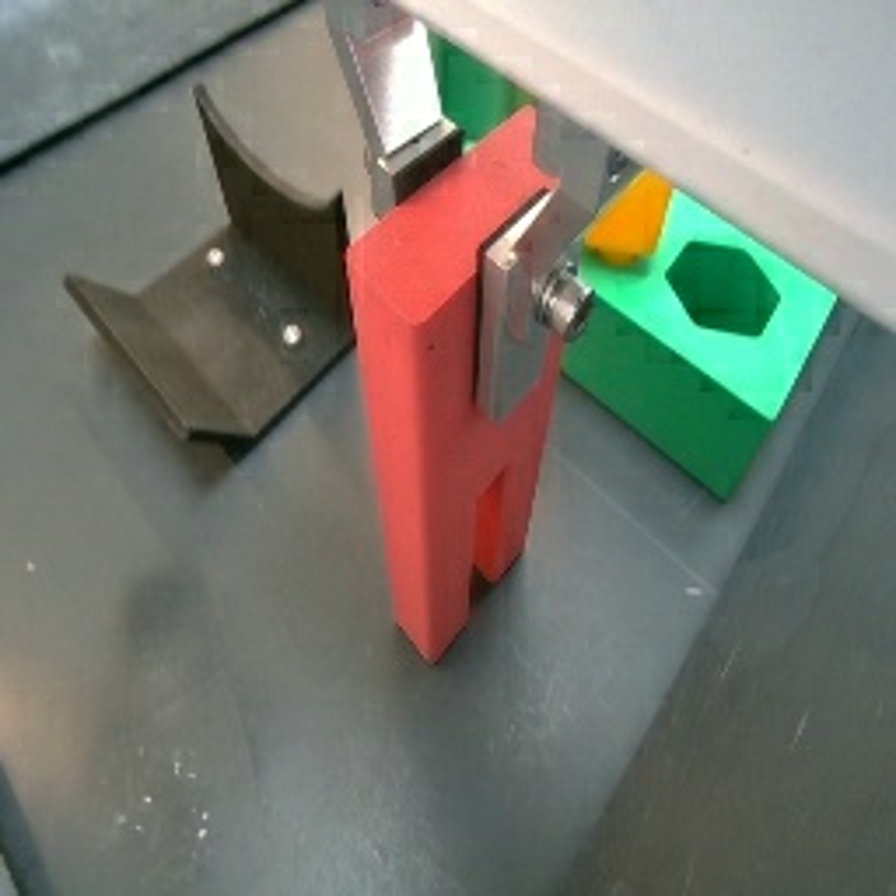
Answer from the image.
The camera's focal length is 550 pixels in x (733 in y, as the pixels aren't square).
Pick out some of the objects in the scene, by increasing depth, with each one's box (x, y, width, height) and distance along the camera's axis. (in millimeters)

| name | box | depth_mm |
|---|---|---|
| green block | [564, 192, 272, 308] | 243 |
| yellow plastic piece | [584, 172, 88, 94] | 248 |
| green block | [430, 35, 98, 109] | 300 |
| black curved bracket | [66, 88, 288, 356] | 317 |

